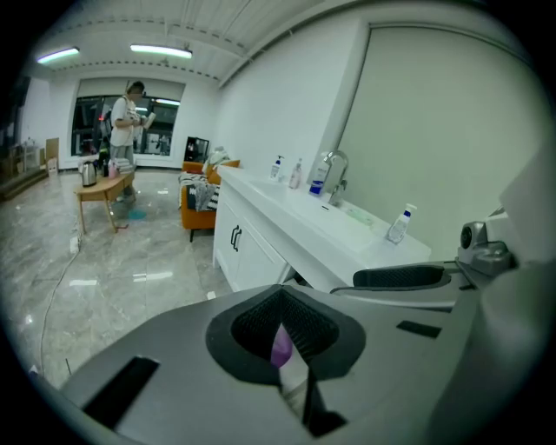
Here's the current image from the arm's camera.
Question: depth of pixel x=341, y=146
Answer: about 80.7 cm

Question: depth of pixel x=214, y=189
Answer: about 102.9 cm

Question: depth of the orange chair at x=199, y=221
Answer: about 106.6 cm

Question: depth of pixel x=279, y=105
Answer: about 100.8 cm

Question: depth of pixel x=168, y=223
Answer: about 121.5 cm

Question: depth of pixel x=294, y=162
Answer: about 91.2 cm

